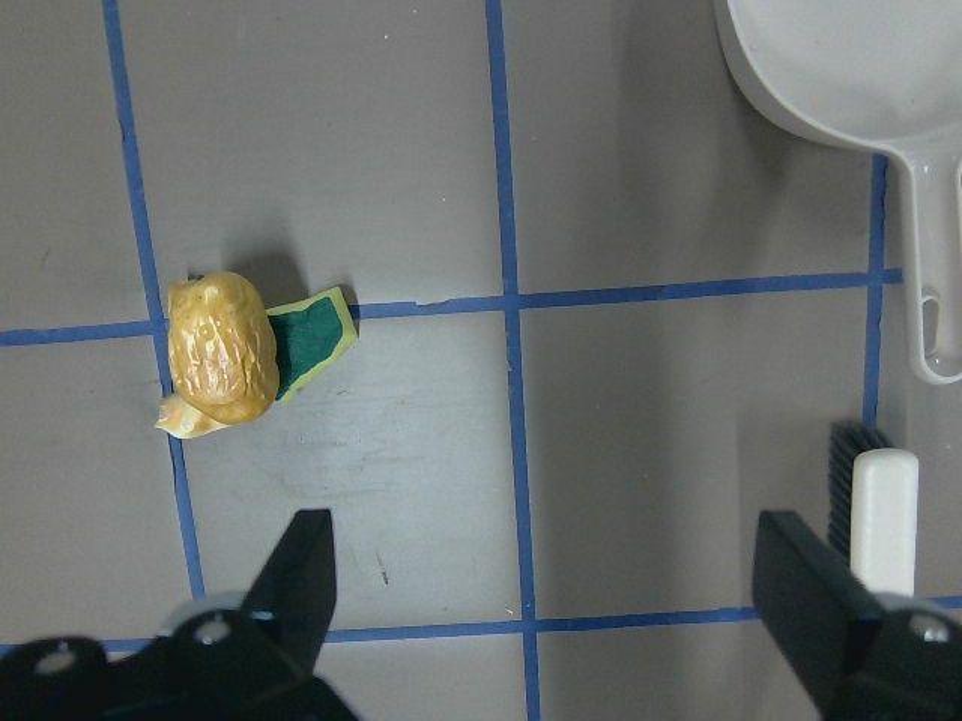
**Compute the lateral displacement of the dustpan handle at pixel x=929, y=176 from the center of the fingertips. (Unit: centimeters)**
22.0 centimetres right

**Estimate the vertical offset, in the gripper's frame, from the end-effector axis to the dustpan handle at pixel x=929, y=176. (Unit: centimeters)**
8.9 centimetres up

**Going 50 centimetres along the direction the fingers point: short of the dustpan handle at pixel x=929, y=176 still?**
nope

